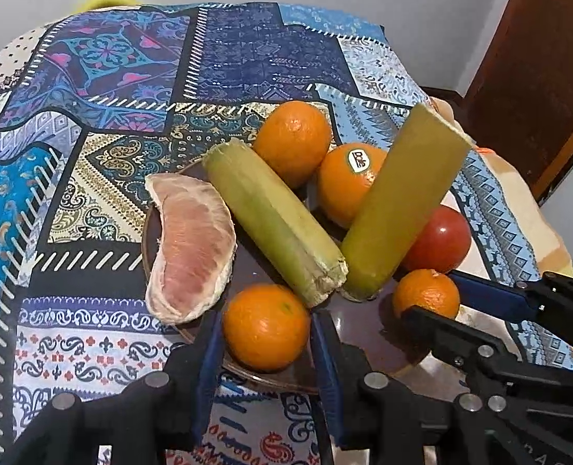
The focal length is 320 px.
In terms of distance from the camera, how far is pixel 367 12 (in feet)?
3.933

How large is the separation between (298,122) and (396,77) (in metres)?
0.290

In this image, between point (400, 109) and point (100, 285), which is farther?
point (400, 109)

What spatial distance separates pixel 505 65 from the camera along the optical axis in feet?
4.698

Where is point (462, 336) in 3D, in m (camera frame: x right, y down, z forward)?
(0.076, 0.044, 0.117)

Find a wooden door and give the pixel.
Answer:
(570,59)

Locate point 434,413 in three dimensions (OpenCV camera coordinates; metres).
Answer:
(0.039, 0.046, 0.066)

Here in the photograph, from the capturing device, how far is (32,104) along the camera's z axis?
0.212 meters

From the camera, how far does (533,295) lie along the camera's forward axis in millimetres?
129

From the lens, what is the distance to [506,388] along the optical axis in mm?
85

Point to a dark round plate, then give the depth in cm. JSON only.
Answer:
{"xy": [365, 325], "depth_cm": 17.2}

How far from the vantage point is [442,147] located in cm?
13.0

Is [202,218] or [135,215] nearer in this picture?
[202,218]

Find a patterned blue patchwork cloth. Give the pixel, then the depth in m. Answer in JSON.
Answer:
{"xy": [9, 215], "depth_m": 0.147}

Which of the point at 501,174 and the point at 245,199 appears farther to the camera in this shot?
the point at 501,174

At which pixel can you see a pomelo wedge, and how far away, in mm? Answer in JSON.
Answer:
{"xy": [188, 248], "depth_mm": 146}

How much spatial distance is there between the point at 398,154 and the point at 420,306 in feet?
0.240

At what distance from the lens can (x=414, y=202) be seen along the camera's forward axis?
0.148 meters

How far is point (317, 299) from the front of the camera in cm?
15.2

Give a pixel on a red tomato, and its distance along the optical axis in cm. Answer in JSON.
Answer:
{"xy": [440, 238], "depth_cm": 17.0}

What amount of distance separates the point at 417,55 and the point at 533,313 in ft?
6.073

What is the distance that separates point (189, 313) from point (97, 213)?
11.3 centimetres

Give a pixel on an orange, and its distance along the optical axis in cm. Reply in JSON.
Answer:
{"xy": [266, 327], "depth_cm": 11.3}
